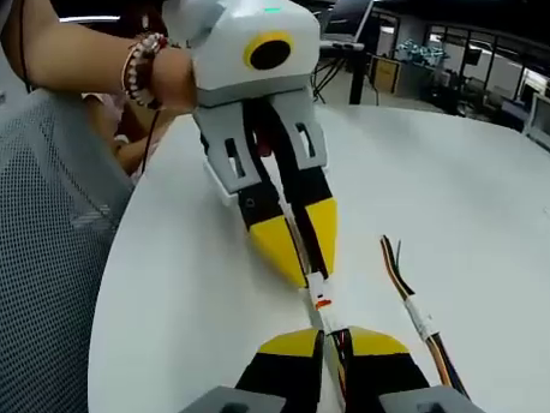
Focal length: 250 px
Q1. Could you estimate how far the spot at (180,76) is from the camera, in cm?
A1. 16.2 cm

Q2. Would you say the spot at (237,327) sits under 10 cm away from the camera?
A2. no

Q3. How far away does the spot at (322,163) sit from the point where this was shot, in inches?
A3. 6.5 in

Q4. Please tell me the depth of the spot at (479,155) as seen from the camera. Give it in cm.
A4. 37.8 cm

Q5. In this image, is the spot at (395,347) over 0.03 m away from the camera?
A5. yes

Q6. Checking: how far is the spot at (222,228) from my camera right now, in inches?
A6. 8.9 in

